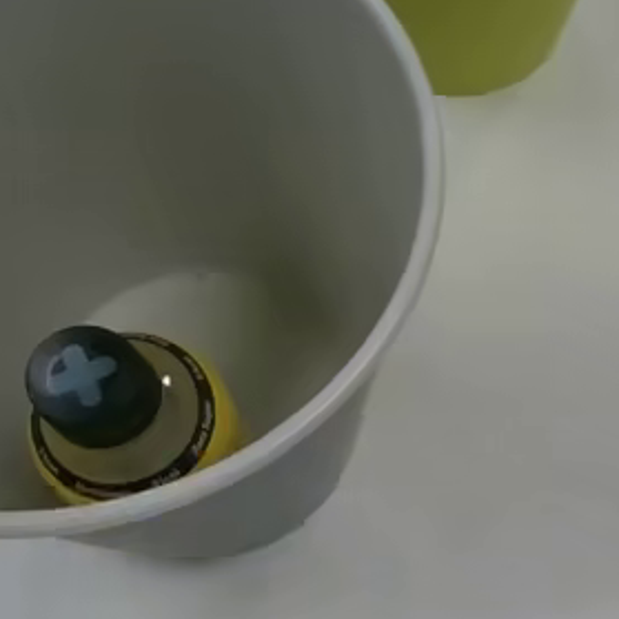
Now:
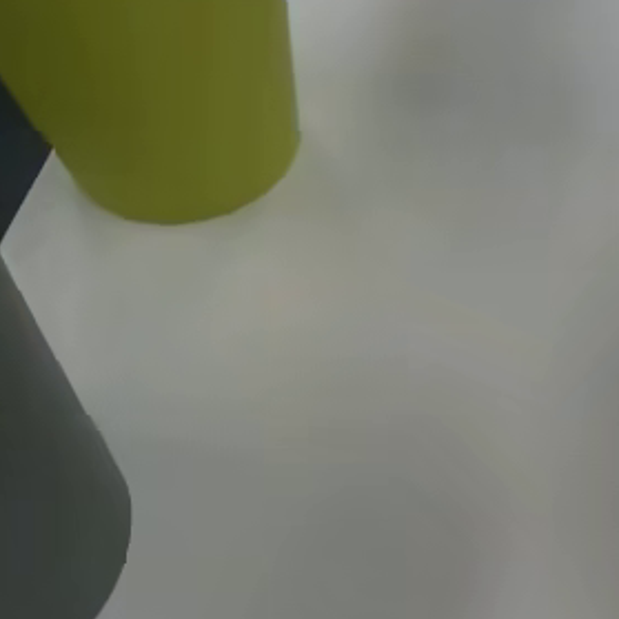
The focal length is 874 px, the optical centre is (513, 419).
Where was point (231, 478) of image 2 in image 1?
[461, 398]
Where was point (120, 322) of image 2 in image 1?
hidden
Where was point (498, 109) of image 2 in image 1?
out of view
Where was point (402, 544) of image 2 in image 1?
out of view
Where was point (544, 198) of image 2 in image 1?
out of view
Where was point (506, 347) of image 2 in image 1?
out of view
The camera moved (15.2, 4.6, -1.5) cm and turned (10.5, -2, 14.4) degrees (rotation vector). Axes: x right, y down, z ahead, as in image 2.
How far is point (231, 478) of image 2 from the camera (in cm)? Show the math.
Same point in image 1: (461, 398)
Lens distortion: small
Corrected for the turn = (461, 398) rotated by (-10.5, 2, -14.4) degrees = (507, 568)
Disparity in x = 507 - 231 = 276 px
Pixels from centre = 507 - 513 = -6 px
Depth = (focal length * move right - pixels from centre * move ahead) / disparity = (874 * 15.2 - (-6) * (-1.5)) / 276 = (13284.8 - 9) / 276 = 13275.8 / 276 = 48.1 cm
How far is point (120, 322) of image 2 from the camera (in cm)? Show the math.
Same point in image 1: hidden, so can't triangulate
Estimated depth ~ 53.1 cm
